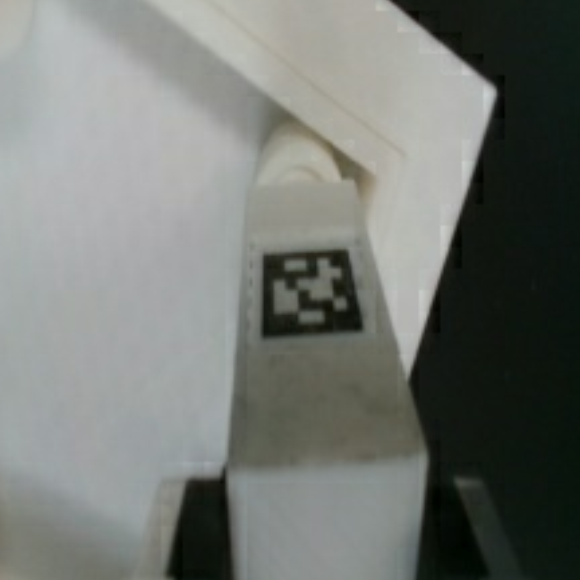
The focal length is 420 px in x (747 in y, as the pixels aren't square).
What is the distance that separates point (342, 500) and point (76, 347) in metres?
0.14

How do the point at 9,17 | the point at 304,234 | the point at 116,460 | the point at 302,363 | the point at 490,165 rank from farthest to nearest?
the point at 116,460 → the point at 490,165 → the point at 9,17 → the point at 304,234 → the point at 302,363

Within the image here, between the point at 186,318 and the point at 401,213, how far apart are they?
0.290ft

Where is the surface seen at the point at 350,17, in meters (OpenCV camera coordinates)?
(0.018, -0.045, 0.125)

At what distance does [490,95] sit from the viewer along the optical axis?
129 millimetres

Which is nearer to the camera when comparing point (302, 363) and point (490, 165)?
point (302, 363)

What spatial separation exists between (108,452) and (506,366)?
6.70 inches

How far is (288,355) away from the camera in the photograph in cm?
7.8

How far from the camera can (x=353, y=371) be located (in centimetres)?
7.6

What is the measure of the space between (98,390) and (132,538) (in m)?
0.04

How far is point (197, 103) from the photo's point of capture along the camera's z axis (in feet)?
0.51

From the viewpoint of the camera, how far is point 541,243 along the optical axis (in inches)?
6.59

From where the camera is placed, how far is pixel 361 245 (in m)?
0.10

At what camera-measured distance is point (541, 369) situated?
0.18 meters

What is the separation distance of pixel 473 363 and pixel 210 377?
0.361ft

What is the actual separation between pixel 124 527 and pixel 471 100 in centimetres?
17.2

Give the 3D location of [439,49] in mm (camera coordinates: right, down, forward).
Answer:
(44, -40, 126)

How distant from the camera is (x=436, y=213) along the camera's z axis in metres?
0.14

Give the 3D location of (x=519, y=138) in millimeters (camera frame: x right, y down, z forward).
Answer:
(86, -32, 159)

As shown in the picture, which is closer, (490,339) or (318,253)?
(318,253)

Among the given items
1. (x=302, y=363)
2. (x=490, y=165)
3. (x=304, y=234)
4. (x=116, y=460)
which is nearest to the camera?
(x=302, y=363)

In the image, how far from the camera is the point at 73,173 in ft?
0.53

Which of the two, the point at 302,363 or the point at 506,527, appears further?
the point at 506,527
